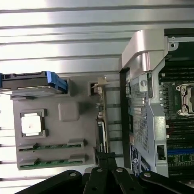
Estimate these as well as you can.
In the actual world, the ram at [52, 145] is how far from point [166, 109]? -> Close to 27.3 cm.
How far does the camera sit from the ram at [52, 145]? -> 35.9 cm or so.
Depth estimate for point [42, 144], please. -> Approximately 36.6 cm.
How far into the scene is point [130, 144], counting from the camera? -> Roughly 36.1 cm.
Taking 95 cm as the threshold, is point [162, 14] beyond it from the camera? Answer yes or no. -> No.
I'd like to know the distance between point [162, 14] and point [130, 144]. -> Best guess: 32.5 cm.
Depth to point [10, 111], please. -> Around 37.5 cm.
